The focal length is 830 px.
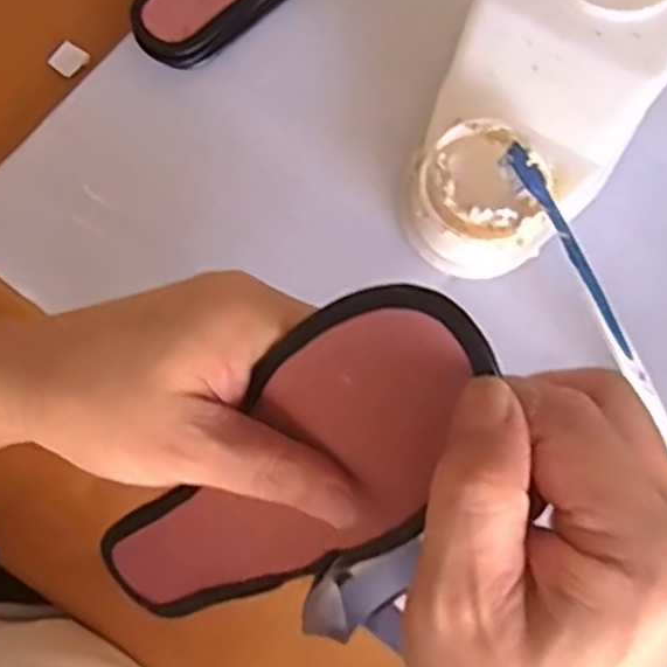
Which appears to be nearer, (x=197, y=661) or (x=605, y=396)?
(x=605, y=396)

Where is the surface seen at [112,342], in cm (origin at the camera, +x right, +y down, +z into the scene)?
(-7.5, 0.3, 27.7)

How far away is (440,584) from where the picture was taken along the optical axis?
0.735ft

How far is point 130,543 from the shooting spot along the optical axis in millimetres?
380

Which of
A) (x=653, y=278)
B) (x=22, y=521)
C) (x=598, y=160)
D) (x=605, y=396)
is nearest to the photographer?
(x=605, y=396)

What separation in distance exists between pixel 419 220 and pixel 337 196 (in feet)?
0.302

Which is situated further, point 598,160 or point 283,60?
point 283,60

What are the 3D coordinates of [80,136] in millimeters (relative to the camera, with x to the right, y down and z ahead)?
(-152, -119, 480)

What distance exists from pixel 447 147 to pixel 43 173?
0.234 meters

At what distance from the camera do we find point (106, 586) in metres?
0.524

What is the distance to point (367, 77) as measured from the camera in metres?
0.524

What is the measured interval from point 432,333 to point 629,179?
29.8 centimetres

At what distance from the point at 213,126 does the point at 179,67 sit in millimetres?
41

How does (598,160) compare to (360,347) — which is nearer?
(360,347)

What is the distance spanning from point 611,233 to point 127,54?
30.5cm

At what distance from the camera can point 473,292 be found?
1.569 ft

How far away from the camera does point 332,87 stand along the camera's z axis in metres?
0.521

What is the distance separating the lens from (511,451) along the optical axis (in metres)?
0.225

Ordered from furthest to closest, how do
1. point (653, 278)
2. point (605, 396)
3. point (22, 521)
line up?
point (22, 521) > point (653, 278) > point (605, 396)

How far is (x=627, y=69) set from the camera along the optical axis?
0.387 meters

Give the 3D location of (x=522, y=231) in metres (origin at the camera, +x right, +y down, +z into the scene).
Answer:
(0.097, -0.054, 0.435)

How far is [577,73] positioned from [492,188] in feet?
0.257

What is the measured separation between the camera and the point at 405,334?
248 millimetres
